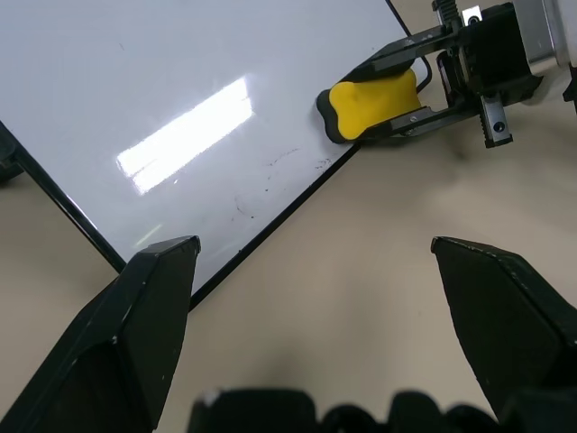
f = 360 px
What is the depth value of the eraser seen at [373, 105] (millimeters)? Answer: 227
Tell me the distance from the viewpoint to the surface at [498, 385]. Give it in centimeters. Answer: 7.4
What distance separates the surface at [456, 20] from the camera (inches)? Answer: 7.8
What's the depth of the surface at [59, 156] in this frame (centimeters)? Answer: 15.2
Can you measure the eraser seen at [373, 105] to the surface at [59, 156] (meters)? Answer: 0.177
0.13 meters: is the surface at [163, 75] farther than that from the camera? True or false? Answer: true
